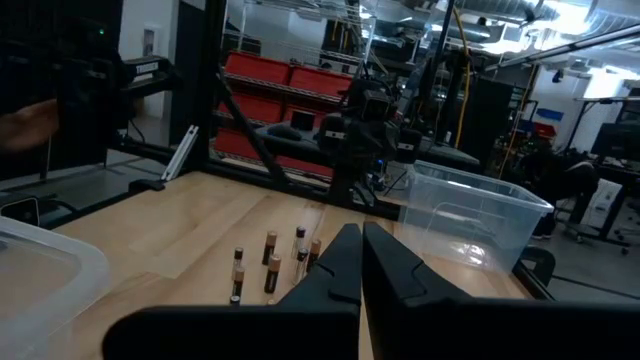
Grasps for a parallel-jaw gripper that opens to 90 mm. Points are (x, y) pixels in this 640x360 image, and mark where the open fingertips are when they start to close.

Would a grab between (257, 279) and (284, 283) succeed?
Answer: Yes

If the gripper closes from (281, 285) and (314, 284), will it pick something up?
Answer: No

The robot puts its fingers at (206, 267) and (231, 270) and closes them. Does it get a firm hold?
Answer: No

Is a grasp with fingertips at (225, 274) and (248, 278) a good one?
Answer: Yes

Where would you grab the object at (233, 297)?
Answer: [[224, 280], [249, 281]]

